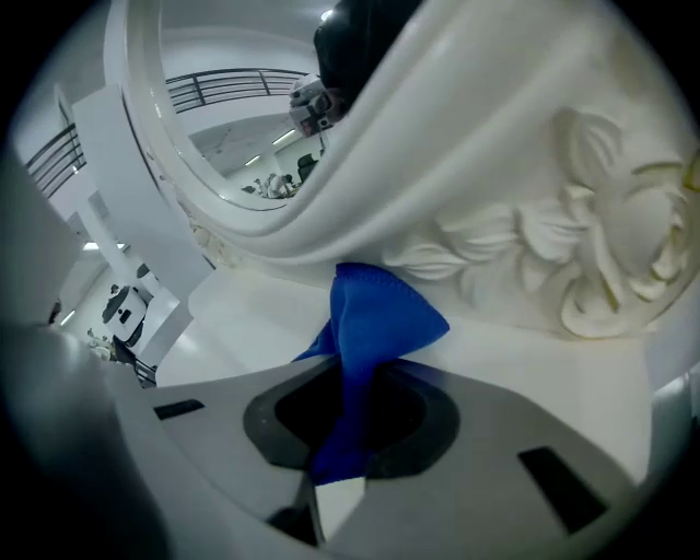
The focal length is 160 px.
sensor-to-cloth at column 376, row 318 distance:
10 cm
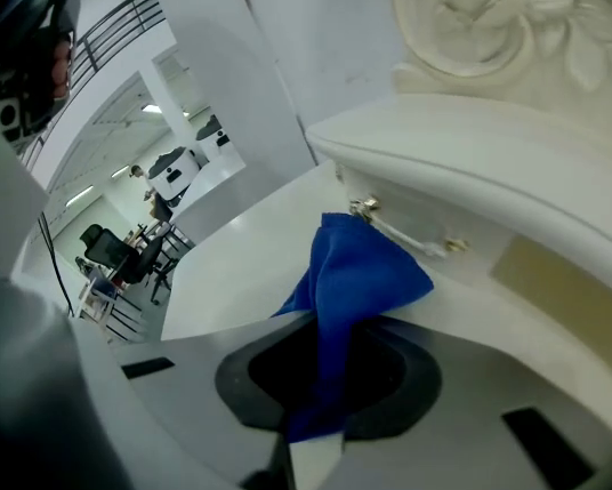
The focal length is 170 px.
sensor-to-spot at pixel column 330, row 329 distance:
9 cm
